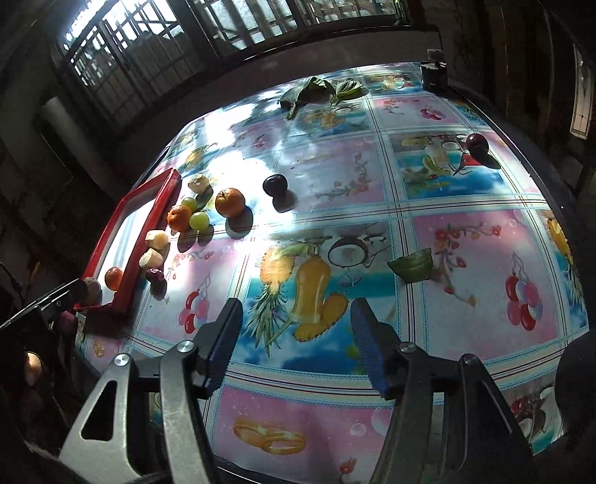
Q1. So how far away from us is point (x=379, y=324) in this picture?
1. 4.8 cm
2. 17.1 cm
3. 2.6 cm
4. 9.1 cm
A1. 4

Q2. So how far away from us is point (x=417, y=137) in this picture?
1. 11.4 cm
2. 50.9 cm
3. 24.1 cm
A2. 3

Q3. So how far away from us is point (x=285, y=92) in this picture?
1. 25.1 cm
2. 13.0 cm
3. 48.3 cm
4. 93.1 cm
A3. 3

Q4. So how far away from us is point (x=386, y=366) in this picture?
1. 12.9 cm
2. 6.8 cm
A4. 2

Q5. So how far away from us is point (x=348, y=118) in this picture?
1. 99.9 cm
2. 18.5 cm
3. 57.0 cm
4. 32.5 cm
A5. 4

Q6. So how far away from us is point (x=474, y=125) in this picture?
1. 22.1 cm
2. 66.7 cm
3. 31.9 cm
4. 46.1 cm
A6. 1

